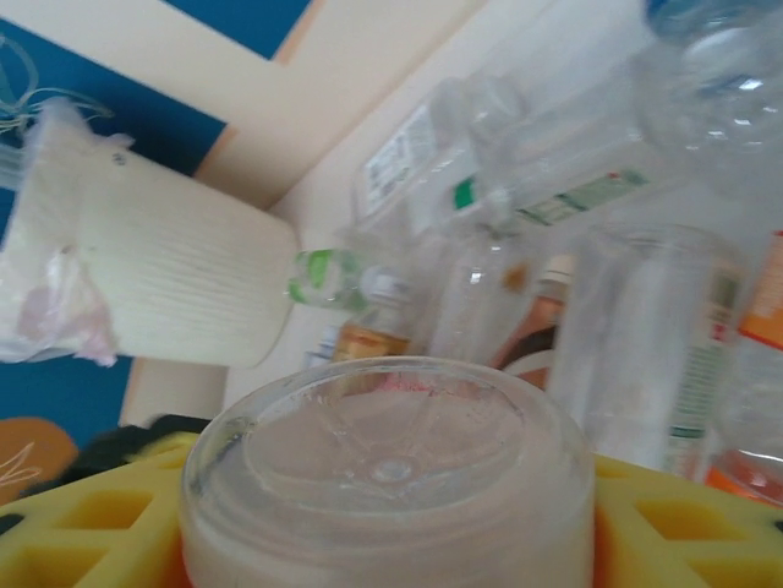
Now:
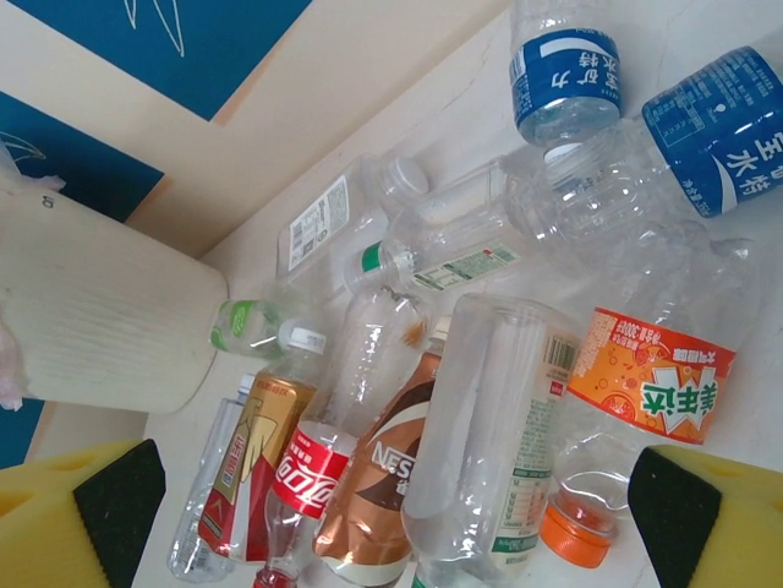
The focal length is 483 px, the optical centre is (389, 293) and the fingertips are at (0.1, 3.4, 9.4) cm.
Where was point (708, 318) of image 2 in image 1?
out of view
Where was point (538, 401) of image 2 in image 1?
[699, 348]
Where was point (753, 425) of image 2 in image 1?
out of view
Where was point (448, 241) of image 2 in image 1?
[559, 168]
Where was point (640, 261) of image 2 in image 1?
out of view
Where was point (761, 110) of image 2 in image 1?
out of view
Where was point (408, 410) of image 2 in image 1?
[523, 360]
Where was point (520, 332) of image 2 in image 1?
[670, 267]
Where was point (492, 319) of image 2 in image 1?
[630, 254]
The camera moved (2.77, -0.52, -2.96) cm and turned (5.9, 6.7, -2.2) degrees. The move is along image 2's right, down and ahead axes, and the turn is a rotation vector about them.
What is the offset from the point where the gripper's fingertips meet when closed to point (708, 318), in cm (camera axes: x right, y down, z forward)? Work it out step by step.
Same point in image 1: out of view, so can't triangulate
Depth by eye ≈ 19.0 cm
Right of the camera ≈ 12.7 cm
Down from the camera ≈ 1.0 cm
Offset = (right, down, depth) - fingertips = (12.7, 1.0, 19.0) - (0.1, 3.4, 9.4) = (12.6, -2.4, 9.6) cm
Is that point where the fingertips would close? no
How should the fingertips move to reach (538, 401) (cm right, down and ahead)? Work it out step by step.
Same point in image 1: (699, 348)
Lens distortion: small
With the camera's turn undone = (699, 348) rotated by (-5.9, -6.7, 2.2) degrees = (626, 404)
Shift in x = 626 - 538 = 88 px
Pixels from centre = 626 - 389 = 237 px
Depth = (focal length * move right - pixels from centre * move ahead) / shift = (483 * 2.77 - 237 * (-2.96)) / 88 = (1337.91 - (-701.52)) / 88 = 2039.43 / 88 = 23.2 cm
Right of the camera = (x - centre x) * depth / focal length = (538 - 389) * 23.2 / 483 = 7.2 cm
Down from the camera = (y - centre y) * depth / focal length = (401 - 293) * 23.2 / 483 = 5.2 cm
Offset = (right, down, depth) - fingertips = (7.2, 5.2, 23.2) - (0.1, 3.4, 9.4) = (7.1, 1.8, 13.8) cm
Is that point where the fingertips would close? no
